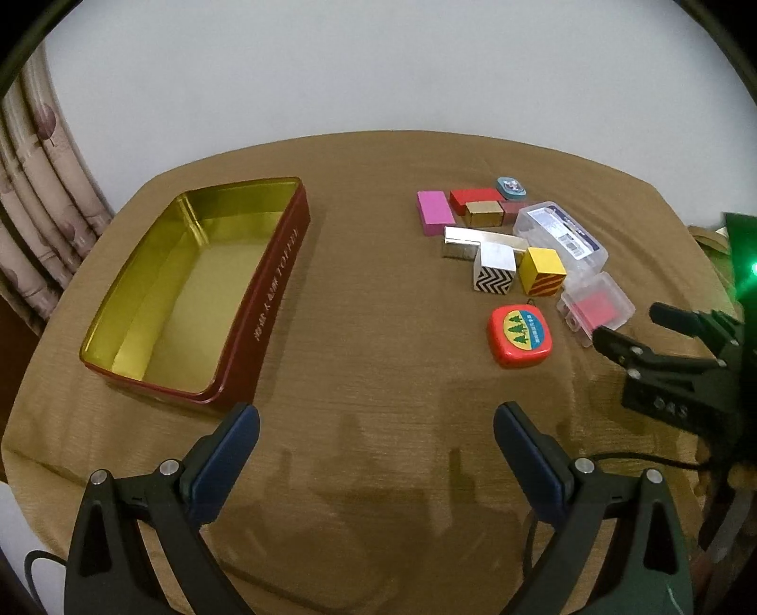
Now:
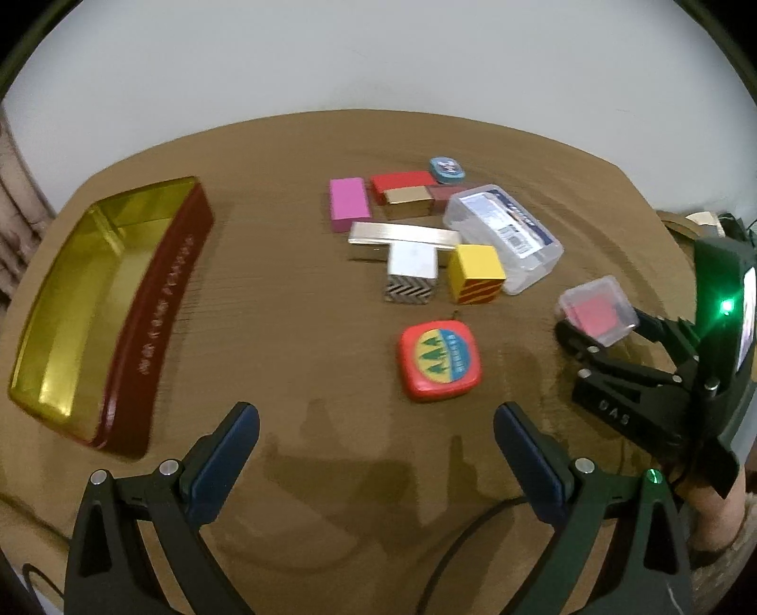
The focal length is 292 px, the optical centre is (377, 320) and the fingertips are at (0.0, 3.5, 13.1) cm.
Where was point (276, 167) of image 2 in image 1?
[361, 177]
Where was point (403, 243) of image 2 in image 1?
[487, 244]
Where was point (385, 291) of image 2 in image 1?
[475, 282]
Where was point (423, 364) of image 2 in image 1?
[510, 336]
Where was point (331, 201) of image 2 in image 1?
[421, 209]
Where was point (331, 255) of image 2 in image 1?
[424, 253]
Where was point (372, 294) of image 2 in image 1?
[462, 285]
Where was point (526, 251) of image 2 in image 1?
[580, 255]
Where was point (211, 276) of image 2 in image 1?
[314, 265]
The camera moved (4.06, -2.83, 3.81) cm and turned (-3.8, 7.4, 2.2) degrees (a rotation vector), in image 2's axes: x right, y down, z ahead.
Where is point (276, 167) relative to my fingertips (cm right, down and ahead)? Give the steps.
Match in image 1: (361, 177)
Lens distortion: too large to triangulate
Estimated depth ≈ 26.5 cm
Right of the camera ≈ -10.7 cm
Down from the camera ≈ -16.3 cm
From the fingertips = (right, down, depth) - fingertips = (-10.7, -16.3, 26.5) - (0.0, 3.5, 13.1) = (-10.7, -19.8, 13.4) cm
If I closed now, would that point be between the fingertips? no
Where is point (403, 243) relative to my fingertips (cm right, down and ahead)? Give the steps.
Match in image 1: (487, 244)
Lens distortion: too large to triangulate
Estimated depth ≈ 17.8 cm
Right of the camera = (x - centre x) * depth / focal length = (403 - 377) * 17.8 / 292 = 1.6 cm
Down from the camera = (y - centre y) * depth / focal length = (243 - 320) * 17.8 / 292 = -4.7 cm
From the fingertips = (right, down, depth) - fingertips = (1.6, -4.7, 17.8) - (0.0, 3.5, 13.1) = (1.6, -8.2, 4.7) cm
If I closed now, would that point be between the fingertips? no
